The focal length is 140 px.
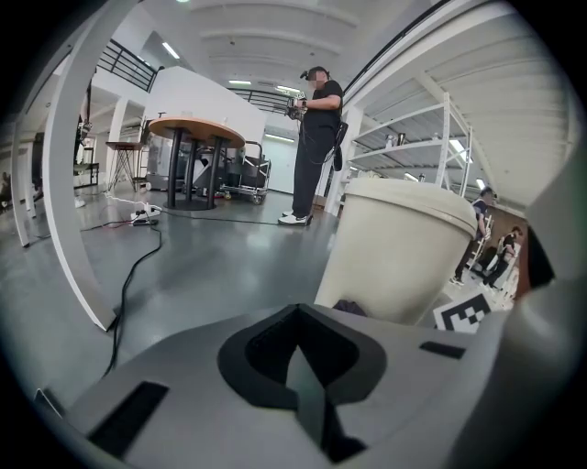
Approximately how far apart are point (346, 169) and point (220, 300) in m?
2.87

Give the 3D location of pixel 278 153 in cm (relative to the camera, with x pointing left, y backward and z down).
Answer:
(70.3, -517.3, -340.1)

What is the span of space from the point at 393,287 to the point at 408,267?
42mm

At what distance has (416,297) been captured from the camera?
0.540 feet

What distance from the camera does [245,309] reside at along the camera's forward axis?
36.7 centimetres

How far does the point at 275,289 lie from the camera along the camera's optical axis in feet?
1.58

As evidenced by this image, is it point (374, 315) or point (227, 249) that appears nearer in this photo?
point (374, 315)

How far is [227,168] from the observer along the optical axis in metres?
1.68

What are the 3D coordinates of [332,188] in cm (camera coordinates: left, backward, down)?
(-77.1, -274.6, -99.6)

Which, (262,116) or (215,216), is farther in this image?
(262,116)

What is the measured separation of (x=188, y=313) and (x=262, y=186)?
2623 millimetres

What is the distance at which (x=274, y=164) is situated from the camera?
5.31 metres

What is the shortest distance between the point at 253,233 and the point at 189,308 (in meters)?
0.67

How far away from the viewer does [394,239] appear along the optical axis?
19.6cm

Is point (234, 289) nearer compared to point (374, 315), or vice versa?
point (374, 315)

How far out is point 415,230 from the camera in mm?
166

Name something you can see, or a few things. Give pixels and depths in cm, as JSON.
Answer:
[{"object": "cloth", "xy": [348, 308], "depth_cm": 22.6}, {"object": "bin", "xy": [404, 246], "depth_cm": 18.3}]

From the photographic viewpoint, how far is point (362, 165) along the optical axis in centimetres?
241.7
